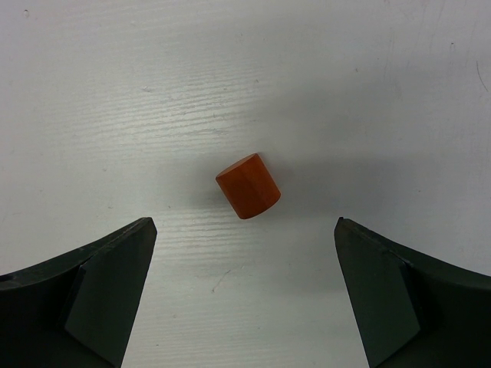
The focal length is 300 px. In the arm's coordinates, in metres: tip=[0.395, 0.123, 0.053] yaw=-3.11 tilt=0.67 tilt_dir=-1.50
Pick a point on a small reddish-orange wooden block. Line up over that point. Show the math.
Small reddish-orange wooden block: at (249, 188)
Going straight down, the gripper lands at: (245, 211)
Gap right in the picture: about 0.003 m
Gap up in the picture: about 0.013 m
Picture right, in the arm's axes = (cos(yaw), sin(yaw)) = (cos(-3.11), sin(-3.11)) = (-1.000, -0.032)
Picture up, in the arm's axes = (-sin(yaw), cos(yaw)) = (0.032, -1.000)
Move = gap right * picture right + gap up * picture up = 0.003 * (-1.000, -0.032) + 0.013 * (0.032, -1.000) = (-0.003, -0.013) m
New position = tip + move = (0.395, 0.123) + (-0.003, -0.013) = (0.392, 0.110) m
Length of the move = sqrt((-0.003)^2 + (-0.013)^2) = 0.013 m
Lined up before moving (within 0.02 m)? 0.013 < 0.02, so yes
